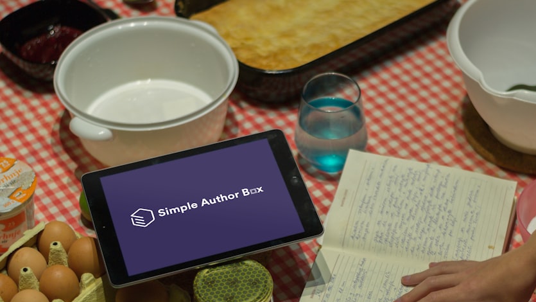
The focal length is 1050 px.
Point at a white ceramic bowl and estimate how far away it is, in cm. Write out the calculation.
Position in the image: (146, 87)
Edge pixels: (61, 101), (238, 72)
Size in pixels = √((238 − 61)² + (101 − 72)²) = 179 px
True size ≈ 22.3 cm
Distance from the camera = focal length × true size ÷ size in pixels = 1050 × 22.3 ÷ 179 = 130.8 cm
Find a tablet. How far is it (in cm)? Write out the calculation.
Position in the image: (198, 207)
Edge pixels: (94, 228), (304, 186)
Size in pixels = √((304 − 94)² + (228 − 186)²) = 214 px
True size ≈ 23.0 cm
Distance from the camera = focal length × true size ÷ size in pixels = 1050 × 23.0 ÷ 214 = 112.9 cm
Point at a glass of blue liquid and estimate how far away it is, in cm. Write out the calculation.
Position in the image: (330, 121)
Edge pixels: (325, 171), (334, 72)
Size in pixels = √((334 − 325)² + (171 − 72)²) = 99 px
True size ≈ 12.2 cm
Distance from the camera = focal length × true size ÷ size in pixels = 1050 × 12.2 ÷ 99 = 129.4 cm
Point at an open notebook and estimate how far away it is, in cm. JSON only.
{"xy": [393, 248], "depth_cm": 121.1}
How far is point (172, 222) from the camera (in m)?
1.12
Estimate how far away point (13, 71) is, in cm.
141.0
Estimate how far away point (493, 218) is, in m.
1.24
